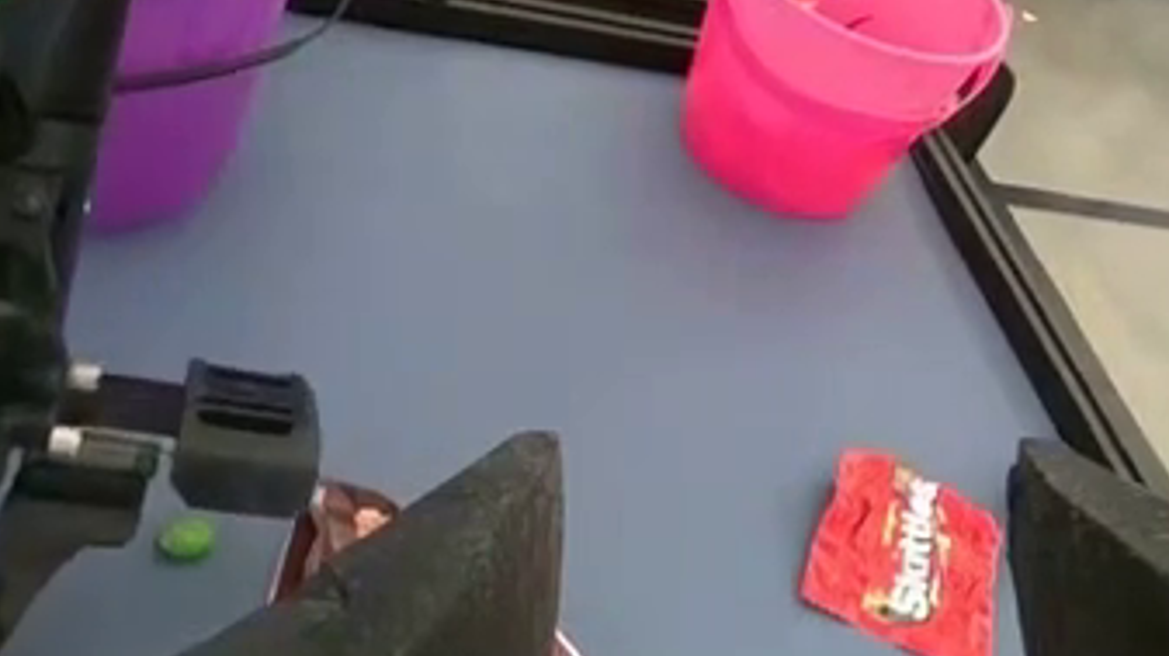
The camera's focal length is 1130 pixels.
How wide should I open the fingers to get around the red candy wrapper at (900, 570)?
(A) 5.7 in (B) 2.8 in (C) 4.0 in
B
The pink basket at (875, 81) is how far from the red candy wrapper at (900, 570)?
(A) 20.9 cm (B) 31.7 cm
A
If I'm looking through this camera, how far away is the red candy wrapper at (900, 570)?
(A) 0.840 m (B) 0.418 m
B
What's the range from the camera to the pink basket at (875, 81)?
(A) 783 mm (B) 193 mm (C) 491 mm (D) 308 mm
C
